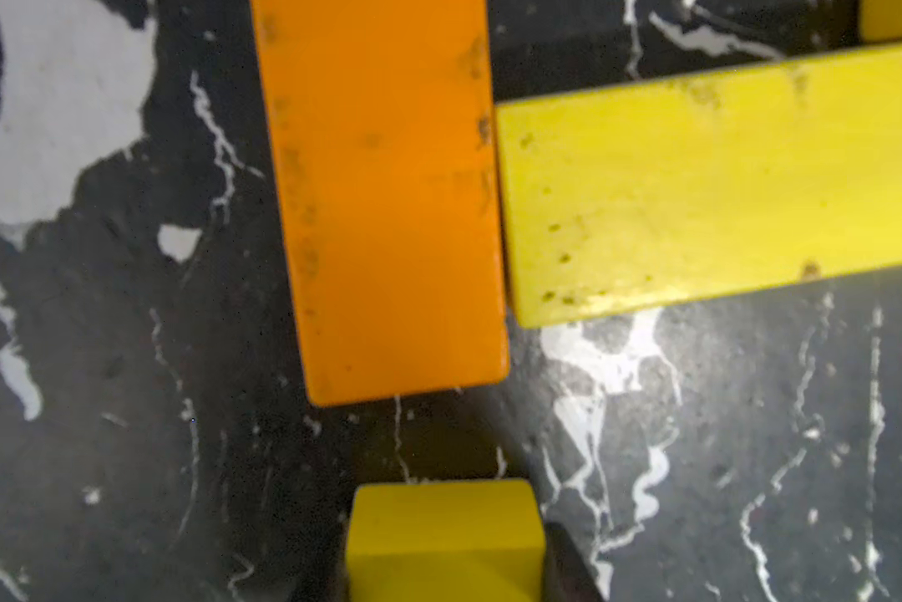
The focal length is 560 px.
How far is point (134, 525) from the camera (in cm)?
9.3
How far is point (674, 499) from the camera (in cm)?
10.1
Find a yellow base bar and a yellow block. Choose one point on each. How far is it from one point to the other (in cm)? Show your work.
Yellow base bar: pixel (448, 543), depth ≈ 8.0 cm
Yellow block: pixel (732, 181), depth ≈ 7.5 cm
Difference in the image plane ≈ 6.1 cm
Depth difference = 8.0 − 7.5 = 0.5 cm
Straight-line distance = √(difference in the image plane² + depth difference²) = √(6.1² + 0.5²) = 6.1 cm
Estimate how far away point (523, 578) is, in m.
0.08
